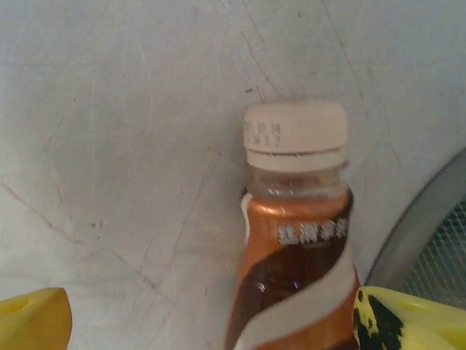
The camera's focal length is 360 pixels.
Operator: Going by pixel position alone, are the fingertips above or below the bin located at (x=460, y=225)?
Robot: below
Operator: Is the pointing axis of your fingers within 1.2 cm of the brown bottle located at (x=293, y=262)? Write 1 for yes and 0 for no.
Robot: 0
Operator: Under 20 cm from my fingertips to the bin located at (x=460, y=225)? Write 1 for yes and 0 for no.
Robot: 1
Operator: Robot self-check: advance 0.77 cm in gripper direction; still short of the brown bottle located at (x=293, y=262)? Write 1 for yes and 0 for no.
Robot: 1
